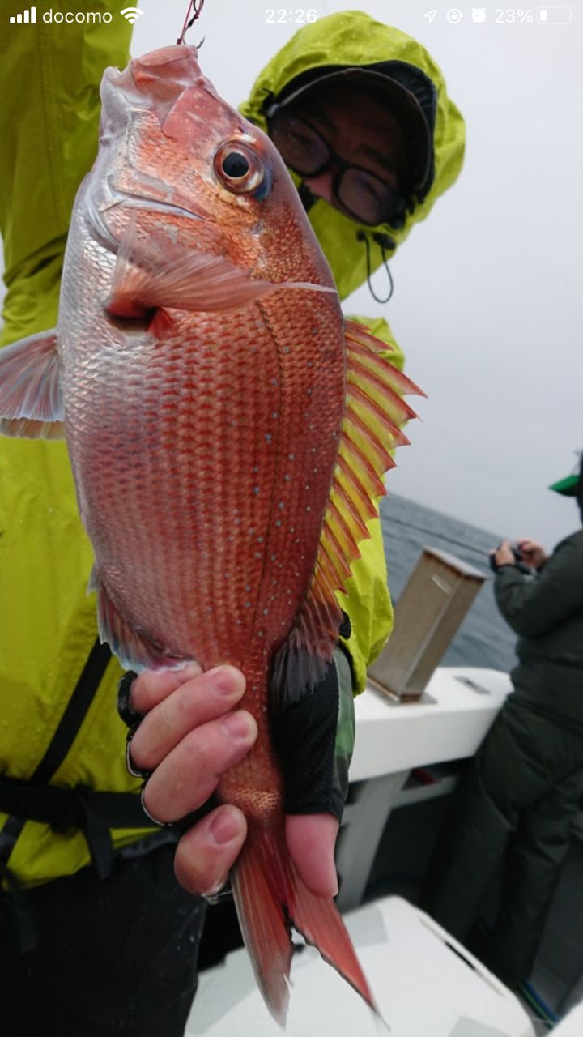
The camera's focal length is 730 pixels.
[INFO] measured depth of the black cap (centimeters): 60.7
[INFO] the eyeglasses or the black glove nearer camera: black glove
[INFO] range to the rain gear @ x=355, y=249 (centimeters): 68.9
[INFO] point x=113, y=332 camera depth (centimeters): 32.2
[INFO] line length the black glove @ x=317, y=743 to the black cap @ x=393, y=104 (centimeters): 52.2
[INFO] depth to point x=371, y=83 (centimeters): 59.8
[INFO] point x=11, y=554 camera range (centimeters): 48.1
[INFO] distance camera to point x=151, y=100 (centimeters): 34.7
